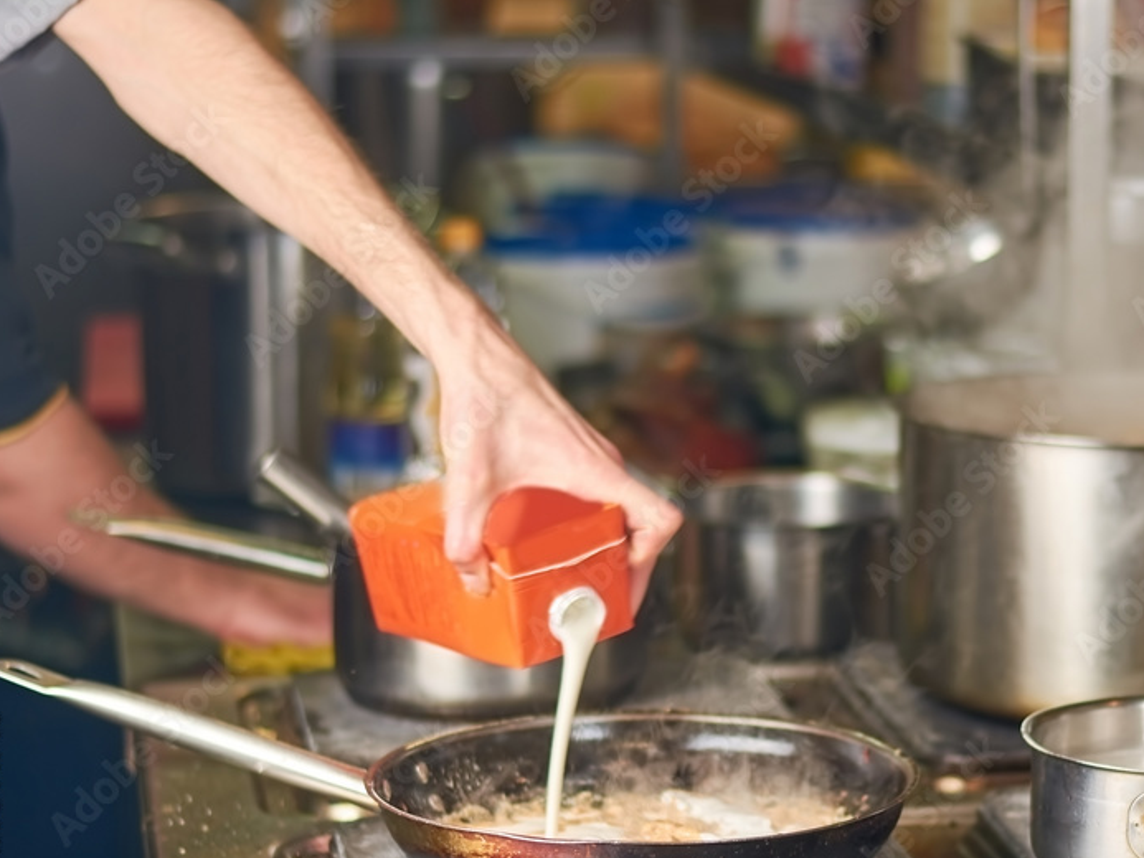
**Please report the distance between the lens and the stainless steel saucepan near (x=373, y=647). Use a full sentence.**
The stainless steel saucepan near (x=373, y=647) appears at a camera distance of 190 cm.

**Please report the distance between the lens and the frying pan near (x=593, y=766). Use a full sentence.**
The frying pan near (x=593, y=766) appears at a camera distance of 175 cm.

**Please report the distance between the lens and point (x=251, y=172). Use a full sentence.**
Point (x=251, y=172) appears at a camera distance of 176 cm.

**Please report the distance between the lens and point (x=735, y=766). Use a full sentence.**
Point (x=735, y=766) appears at a camera distance of 175 cm.

**Please report the distance between the lens and point (x=1057, y=819). Use a full sentence.**
Point (x=1057, y=819) appears at a camera distance of 160 cm.

**Please report the distance between the lens and point (x=47, y=401). Use a full sentence.**
Point (x=47, y=401) appears at a camera distance of 227 cm.

